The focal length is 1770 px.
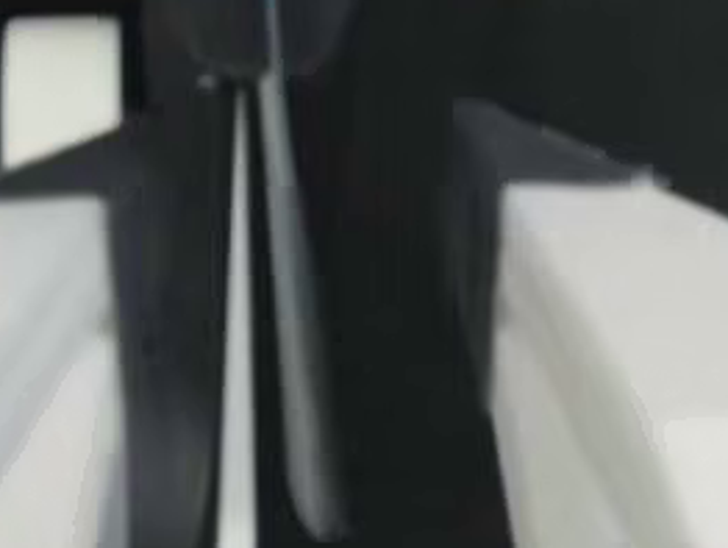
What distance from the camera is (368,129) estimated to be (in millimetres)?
356

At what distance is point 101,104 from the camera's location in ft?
0.989

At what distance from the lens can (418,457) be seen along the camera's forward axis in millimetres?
367

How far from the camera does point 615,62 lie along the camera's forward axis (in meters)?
0.358

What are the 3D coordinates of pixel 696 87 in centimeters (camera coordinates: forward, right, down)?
(35.9, 6.7, -3.8)

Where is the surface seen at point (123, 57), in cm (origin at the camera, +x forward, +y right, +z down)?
(31.0, -4.2, -3.8)

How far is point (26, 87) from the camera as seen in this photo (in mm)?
302

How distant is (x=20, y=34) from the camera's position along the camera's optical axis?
306 mm

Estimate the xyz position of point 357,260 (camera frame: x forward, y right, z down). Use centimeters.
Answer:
(36.0, -0.1, -0.3)

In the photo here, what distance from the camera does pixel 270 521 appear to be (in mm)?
366

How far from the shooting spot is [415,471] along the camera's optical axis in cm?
36.7

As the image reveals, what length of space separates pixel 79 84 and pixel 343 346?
0.088 m

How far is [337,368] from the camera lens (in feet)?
1.188
